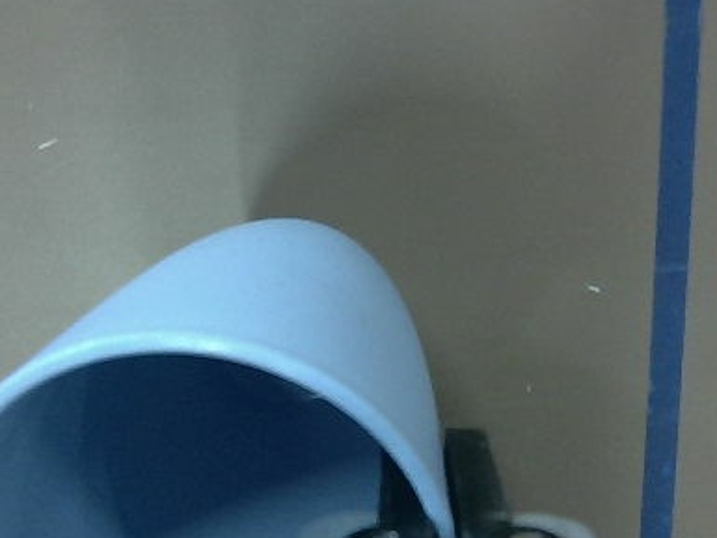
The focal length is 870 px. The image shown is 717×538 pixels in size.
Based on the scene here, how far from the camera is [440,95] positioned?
0.245m

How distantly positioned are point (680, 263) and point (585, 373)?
0.043 meters

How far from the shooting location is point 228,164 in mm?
254

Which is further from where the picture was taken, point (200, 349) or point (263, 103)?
point (263, 103)

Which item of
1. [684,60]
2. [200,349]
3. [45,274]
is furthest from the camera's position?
[45,274]

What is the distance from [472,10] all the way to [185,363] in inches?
4.82

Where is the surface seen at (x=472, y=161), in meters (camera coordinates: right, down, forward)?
(0.033, -0.031, 0.249)

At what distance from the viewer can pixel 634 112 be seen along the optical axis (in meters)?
0.243

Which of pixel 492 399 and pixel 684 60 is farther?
pixel 492 399

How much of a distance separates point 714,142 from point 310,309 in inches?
5.96

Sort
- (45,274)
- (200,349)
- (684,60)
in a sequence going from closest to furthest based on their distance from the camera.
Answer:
(200,349) → (684,60) → (45,274)

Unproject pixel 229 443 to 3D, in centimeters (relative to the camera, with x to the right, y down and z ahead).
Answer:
(-3.3, 4.5, 22.2)

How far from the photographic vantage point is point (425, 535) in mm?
122

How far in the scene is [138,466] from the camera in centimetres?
19.4

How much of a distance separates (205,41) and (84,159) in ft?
0.164

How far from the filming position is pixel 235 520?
7.86 inches

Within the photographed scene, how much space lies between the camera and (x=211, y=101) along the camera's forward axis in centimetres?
25.0

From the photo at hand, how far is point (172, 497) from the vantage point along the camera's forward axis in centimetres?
19.7

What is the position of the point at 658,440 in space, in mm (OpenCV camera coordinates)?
(92, 53, 266)

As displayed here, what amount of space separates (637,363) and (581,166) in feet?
0.205

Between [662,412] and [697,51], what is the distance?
10.7 centimetres

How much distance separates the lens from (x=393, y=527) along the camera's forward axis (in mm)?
123

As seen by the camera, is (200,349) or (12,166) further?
(12,166)
